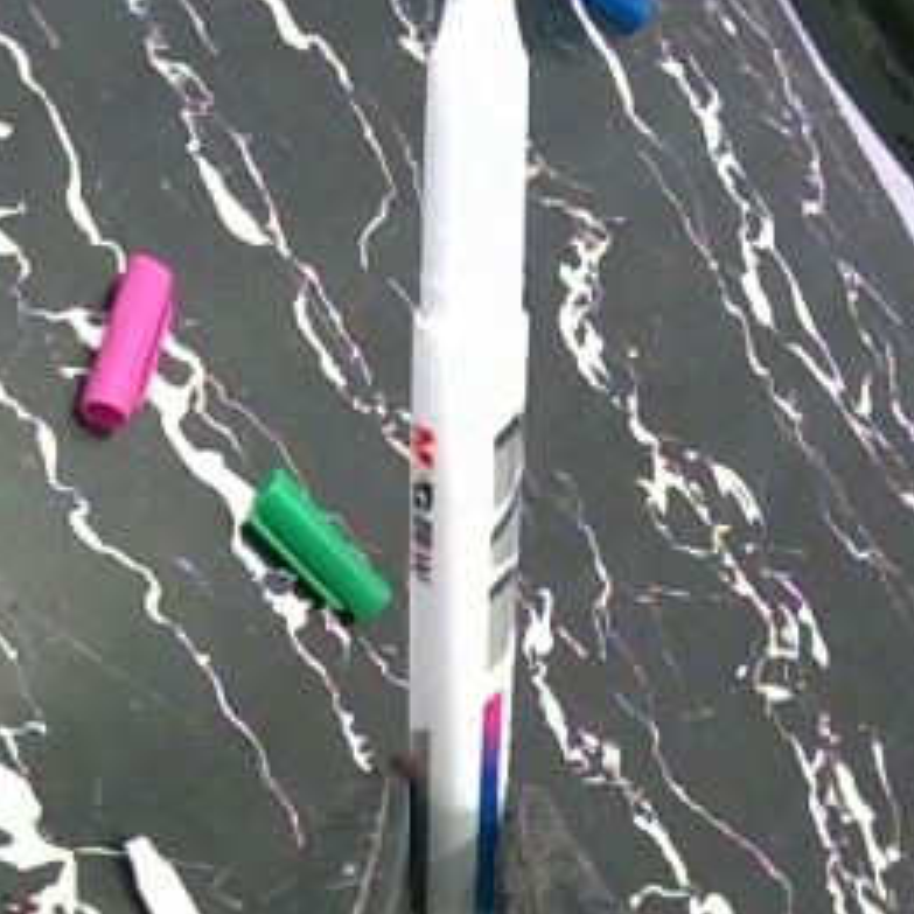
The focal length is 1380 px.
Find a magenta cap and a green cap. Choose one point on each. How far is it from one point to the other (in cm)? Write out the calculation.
Magenta cap: pixel (138, 320), depth ≈ 31.4 cm
Green cap: pixel (288, 523), depth ≈ 32.7 cm
Gap in the image plane ≈ 5.6 cm
Depth gap = 32.7 - 31.4 = 1.3 cm
Distance = √(gap in the image plane² + depth gap²) = √(5.6² + 1.3²) = 5.7 cm
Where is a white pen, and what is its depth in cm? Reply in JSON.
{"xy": [467, 372], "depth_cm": 11.9}
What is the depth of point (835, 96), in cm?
58.7
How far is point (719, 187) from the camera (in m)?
0.511
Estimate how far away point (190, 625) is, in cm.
31.1
